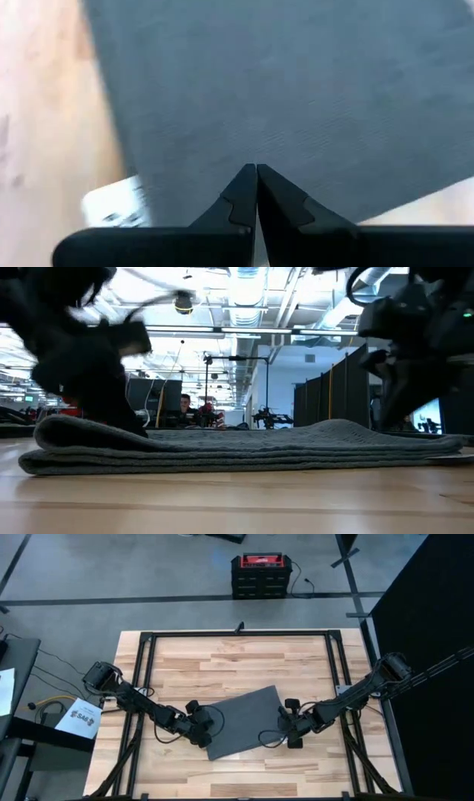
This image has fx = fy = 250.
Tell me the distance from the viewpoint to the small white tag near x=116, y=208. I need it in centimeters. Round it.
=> Around 13cm
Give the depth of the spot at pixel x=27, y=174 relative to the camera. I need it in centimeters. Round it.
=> Around 12cm
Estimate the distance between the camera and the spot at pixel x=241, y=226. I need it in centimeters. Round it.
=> Around 6cm
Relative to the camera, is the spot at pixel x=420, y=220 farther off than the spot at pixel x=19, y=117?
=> Yes
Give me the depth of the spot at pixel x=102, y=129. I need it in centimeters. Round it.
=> Around 13cm
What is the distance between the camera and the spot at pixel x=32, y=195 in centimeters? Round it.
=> Around 12cm
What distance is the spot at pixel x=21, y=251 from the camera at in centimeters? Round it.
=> Around 12cm
